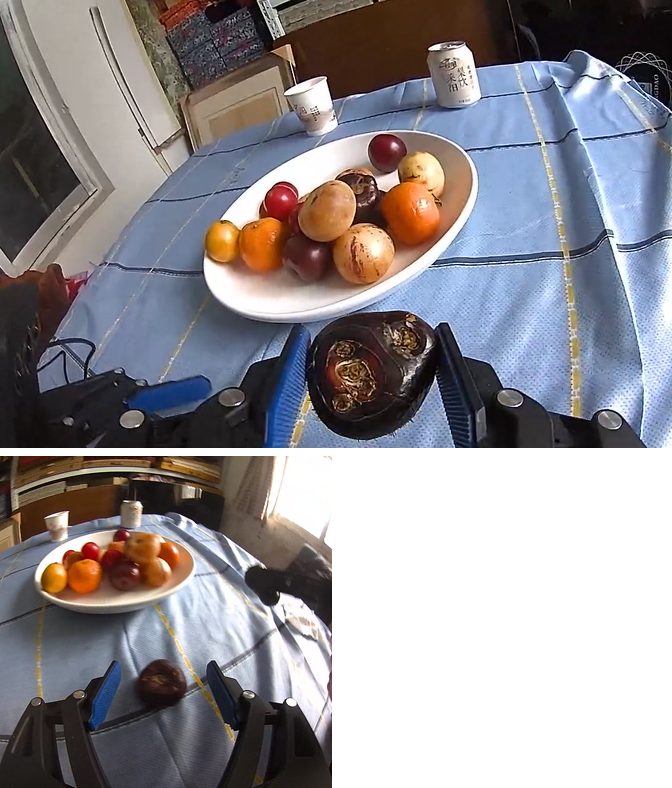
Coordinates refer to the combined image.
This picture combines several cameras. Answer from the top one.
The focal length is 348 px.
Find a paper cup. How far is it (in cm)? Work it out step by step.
Location: (313, 105)
Endpoints: (296, 114), (333, 101)
Span in pixels = √((333 − 296)² + (114 − 101)²) = 39 px
Physical span ≈ 6.0 cm
Depth = focal length × physical span ÷ span in pixels = 348 × 6.0 ÷ 39 = 53.5 cm
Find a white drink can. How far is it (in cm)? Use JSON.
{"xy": [454, 74], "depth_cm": 41.8}
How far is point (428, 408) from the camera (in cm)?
17.7
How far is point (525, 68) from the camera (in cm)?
48.0
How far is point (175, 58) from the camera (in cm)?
138.6
